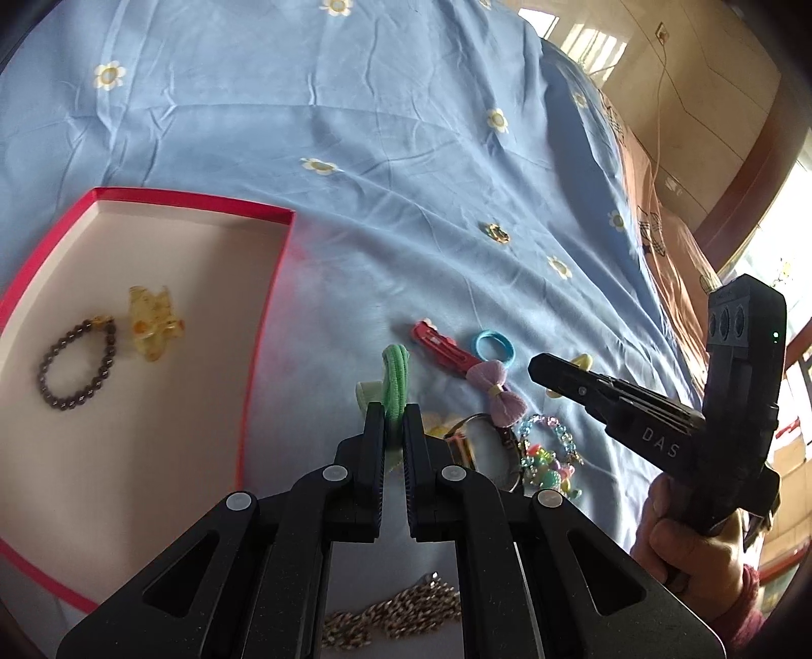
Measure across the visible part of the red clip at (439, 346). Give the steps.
Actual size ≈ 4.9 cm
Opposite edges: (413, 326), (468, 368)
Size in the image = √((468 - 413)² + (368 - 326)²) = 69 px
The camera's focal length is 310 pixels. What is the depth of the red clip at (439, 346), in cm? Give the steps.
Distance from the camera = focal length × actual size / size in the image = 310 × 4.9 / 69 = 22.0 cm
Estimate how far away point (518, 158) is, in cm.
44.9
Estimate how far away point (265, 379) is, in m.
0.168
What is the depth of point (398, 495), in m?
0.152
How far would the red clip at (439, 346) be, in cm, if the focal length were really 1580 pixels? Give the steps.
Distance from the camera = focal length × actual size / size in the image = 1580 × 4.9 / 69 = 112.2 cm
